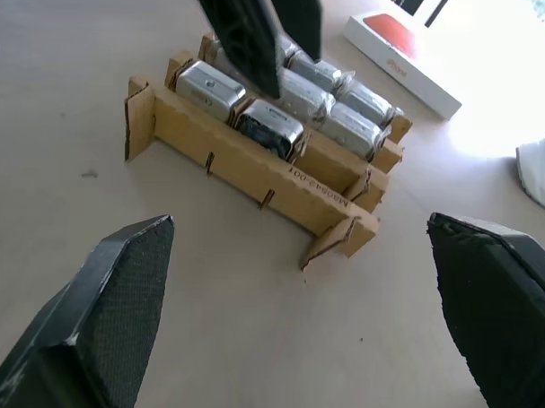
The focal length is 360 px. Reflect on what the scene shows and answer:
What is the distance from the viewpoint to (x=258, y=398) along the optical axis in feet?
0.58

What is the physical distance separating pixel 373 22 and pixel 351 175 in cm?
33.0

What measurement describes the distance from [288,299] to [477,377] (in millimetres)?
149

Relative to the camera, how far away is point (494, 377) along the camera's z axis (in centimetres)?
7.1

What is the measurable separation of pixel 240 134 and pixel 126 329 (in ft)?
0.62

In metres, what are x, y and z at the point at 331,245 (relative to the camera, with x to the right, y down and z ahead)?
(0.037, 0.026, 0.220)

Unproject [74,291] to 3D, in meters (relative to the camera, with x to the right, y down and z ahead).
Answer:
(-0.035, 0.015, 0.061)

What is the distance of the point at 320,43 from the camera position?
0.791 ft

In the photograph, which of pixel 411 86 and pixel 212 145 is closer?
pixel 212 145

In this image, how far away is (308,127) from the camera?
27.0 centimetres

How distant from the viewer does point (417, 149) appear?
1.274ft

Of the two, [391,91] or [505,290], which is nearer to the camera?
[505,290]

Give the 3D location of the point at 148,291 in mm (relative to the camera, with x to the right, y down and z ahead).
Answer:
(-29, 20, 81)

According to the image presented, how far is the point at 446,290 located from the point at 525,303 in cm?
2.7

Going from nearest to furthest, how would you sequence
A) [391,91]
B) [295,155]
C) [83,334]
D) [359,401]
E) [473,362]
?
1. [83,334]
2. [473,362]
3. [359,401]
4. [295,155]
5. [391,91]

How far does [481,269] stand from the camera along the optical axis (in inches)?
2.91

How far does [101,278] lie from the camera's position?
63 mm

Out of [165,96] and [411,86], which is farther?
[411,86]

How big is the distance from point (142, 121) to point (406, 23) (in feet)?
1.58

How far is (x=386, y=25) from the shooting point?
1.644 ft

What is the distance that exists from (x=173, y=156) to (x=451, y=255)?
210 mm

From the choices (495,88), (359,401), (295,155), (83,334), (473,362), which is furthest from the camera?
(495,88)

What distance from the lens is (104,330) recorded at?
0.197 ft
